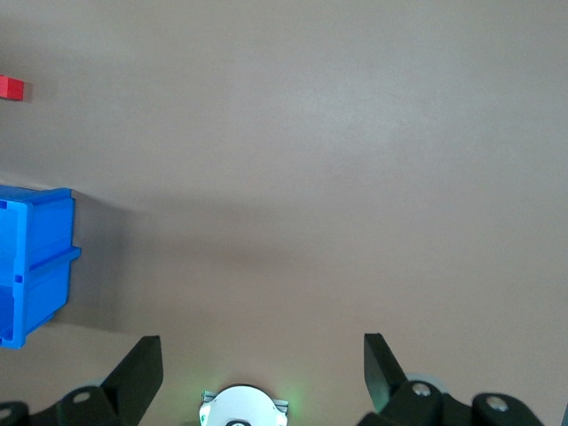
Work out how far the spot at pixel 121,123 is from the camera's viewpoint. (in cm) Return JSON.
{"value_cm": 64}
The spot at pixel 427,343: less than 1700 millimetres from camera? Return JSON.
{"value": true}
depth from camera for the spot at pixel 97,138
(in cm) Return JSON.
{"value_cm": 64}
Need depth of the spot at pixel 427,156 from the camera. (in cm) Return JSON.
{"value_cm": 63}
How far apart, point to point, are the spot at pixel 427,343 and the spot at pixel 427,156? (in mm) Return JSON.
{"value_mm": 379}
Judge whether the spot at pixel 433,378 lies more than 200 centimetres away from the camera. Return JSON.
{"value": false}
